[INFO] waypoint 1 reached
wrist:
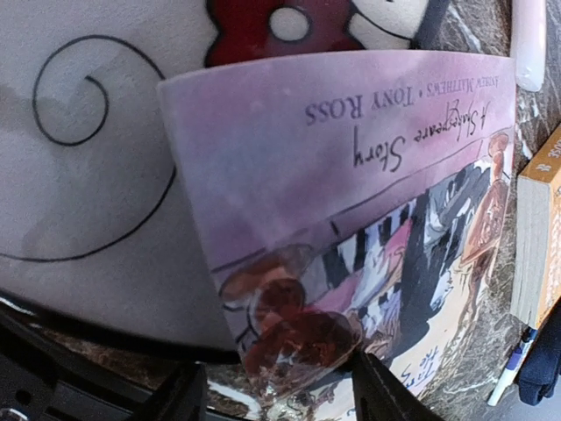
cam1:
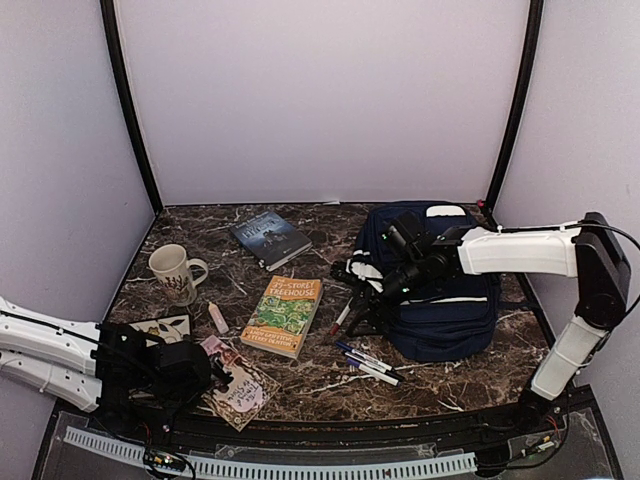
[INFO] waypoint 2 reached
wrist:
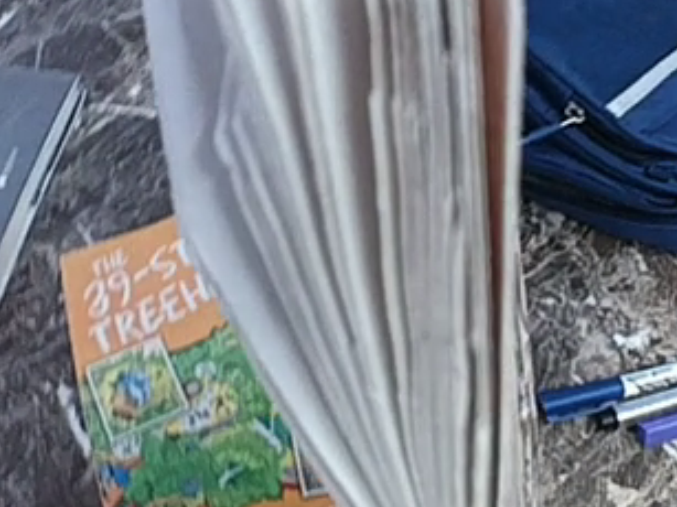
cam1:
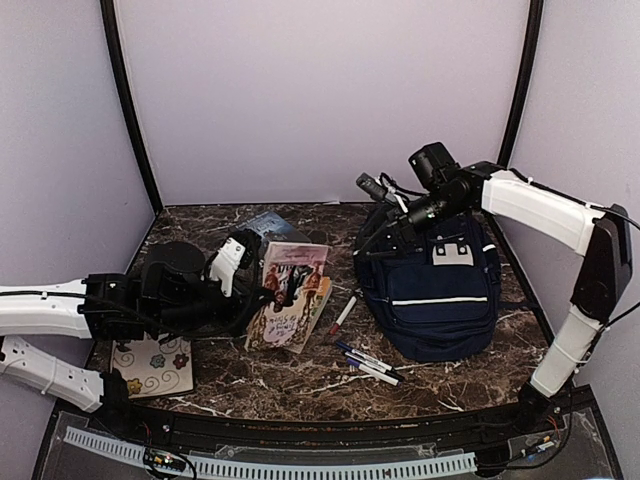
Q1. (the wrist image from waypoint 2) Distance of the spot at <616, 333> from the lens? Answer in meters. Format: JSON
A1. {"estimate_m": 0.350}

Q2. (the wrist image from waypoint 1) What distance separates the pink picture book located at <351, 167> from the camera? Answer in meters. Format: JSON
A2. {"estimate_m": 0.063}

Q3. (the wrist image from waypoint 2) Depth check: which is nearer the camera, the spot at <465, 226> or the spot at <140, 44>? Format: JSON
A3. {"estimate": "spot at <465, 226>"}

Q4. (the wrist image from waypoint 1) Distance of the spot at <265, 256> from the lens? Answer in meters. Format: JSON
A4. {"estimate_m": 0.062}

